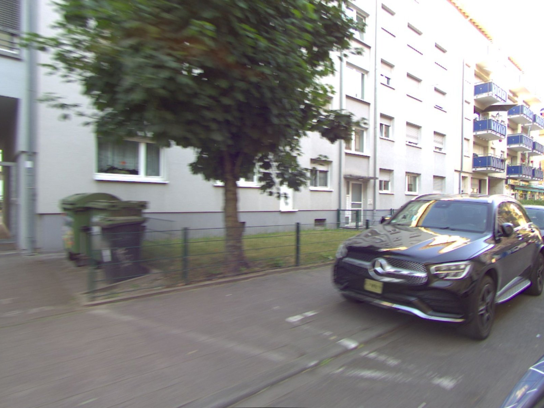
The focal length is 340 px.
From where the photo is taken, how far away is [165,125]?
168 inches

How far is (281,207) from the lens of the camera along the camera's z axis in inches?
530

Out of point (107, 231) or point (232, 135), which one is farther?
point (232, 135)

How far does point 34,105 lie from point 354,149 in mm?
13019

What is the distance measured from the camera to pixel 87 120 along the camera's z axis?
5211mm

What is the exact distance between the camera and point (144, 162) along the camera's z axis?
32.7 feet

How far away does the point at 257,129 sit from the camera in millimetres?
5611

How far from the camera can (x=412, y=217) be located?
6414 mm

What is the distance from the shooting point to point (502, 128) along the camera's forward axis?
27059 millimetres

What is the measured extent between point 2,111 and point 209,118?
7.96 metres

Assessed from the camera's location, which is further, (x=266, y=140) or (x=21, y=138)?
(x=21, y=138)

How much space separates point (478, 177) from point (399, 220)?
27410 mm

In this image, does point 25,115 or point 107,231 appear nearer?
point 107,231

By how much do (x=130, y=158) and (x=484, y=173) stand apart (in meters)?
28.7

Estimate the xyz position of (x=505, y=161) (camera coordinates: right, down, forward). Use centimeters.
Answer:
(1895, -332, 2757)

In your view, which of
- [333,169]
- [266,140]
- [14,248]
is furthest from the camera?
[333,169]

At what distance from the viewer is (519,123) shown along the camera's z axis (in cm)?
3422

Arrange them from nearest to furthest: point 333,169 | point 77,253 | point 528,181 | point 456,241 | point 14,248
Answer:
point 456,241
point 77,253
point 14,248
point 333,169
point 528,181

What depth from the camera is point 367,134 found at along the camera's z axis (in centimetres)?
1727

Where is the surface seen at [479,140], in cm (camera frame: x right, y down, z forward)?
(1689, -498, 2754)

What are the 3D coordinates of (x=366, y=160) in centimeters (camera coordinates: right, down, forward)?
(477, -212, 1702)

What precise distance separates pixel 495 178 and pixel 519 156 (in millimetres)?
4827

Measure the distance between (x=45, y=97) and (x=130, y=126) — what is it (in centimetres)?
118
